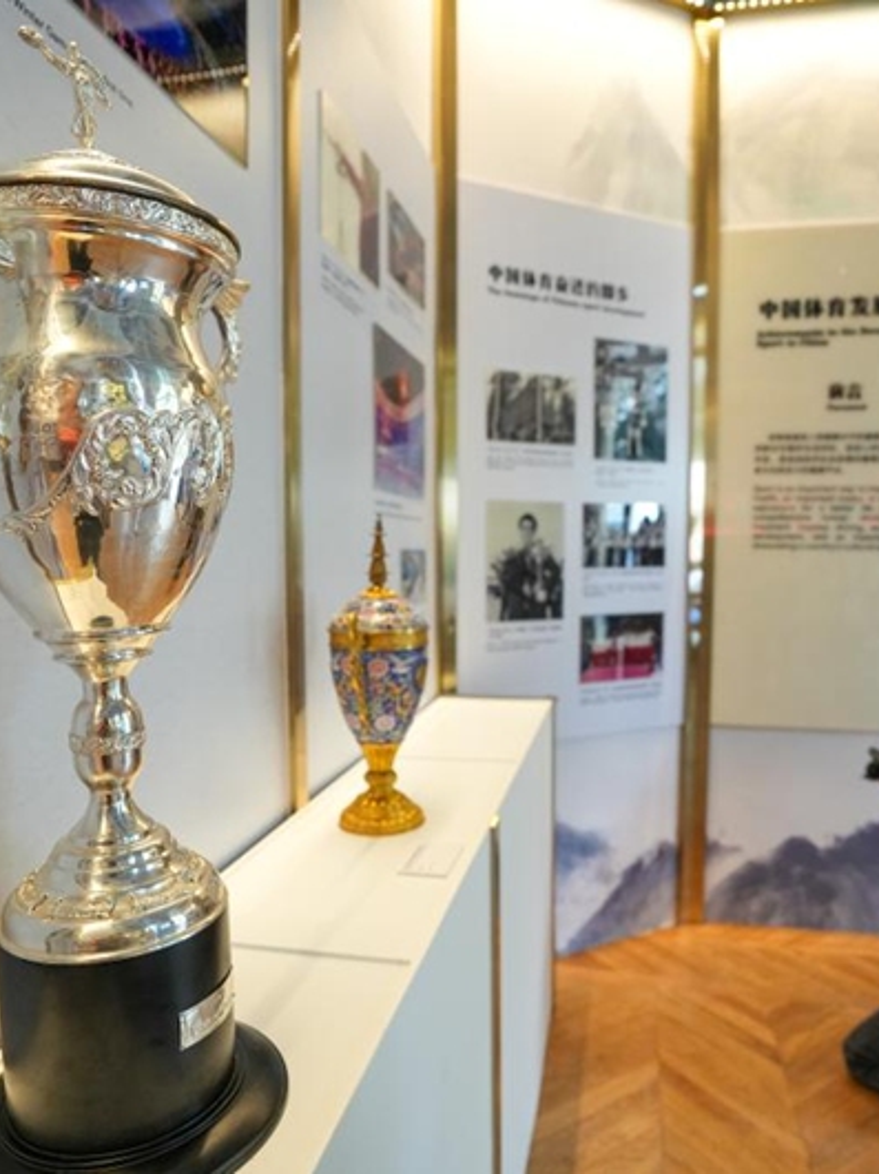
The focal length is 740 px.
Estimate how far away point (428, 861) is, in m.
0.968
